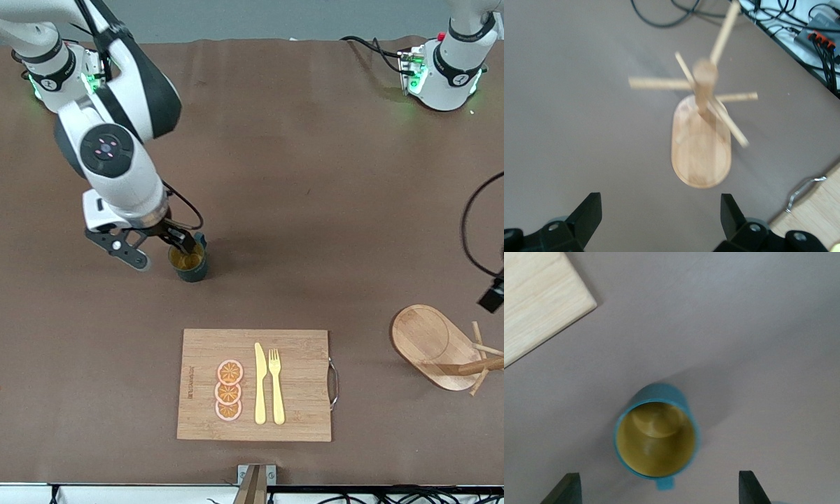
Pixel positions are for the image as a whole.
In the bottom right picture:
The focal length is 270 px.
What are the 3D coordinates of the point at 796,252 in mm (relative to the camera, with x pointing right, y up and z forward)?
(149, 150, 316)

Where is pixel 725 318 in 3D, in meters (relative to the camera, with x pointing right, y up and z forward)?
(0.066, 0.073, 0.328)

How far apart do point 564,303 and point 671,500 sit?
0.286m

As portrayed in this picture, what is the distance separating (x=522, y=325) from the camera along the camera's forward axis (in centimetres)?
31.5

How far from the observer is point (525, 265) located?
0.304 m

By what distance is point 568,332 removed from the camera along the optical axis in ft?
1.087

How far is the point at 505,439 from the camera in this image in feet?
1.153

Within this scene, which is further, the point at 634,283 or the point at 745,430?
the point at 745,430

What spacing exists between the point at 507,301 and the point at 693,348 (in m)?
0.223

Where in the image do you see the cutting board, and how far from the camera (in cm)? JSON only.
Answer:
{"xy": [516, 329], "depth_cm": 31.5}

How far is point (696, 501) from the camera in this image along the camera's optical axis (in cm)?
36.5

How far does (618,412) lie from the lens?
1.136 feet

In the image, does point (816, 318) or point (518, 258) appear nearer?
point (518, 258)

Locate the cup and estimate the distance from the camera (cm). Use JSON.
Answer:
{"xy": [656, 439], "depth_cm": 34.1}

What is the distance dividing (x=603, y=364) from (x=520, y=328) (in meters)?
0.102

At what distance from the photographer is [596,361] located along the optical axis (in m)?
0.337

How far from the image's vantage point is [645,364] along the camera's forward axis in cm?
33.7

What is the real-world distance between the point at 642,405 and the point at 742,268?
20.7cm
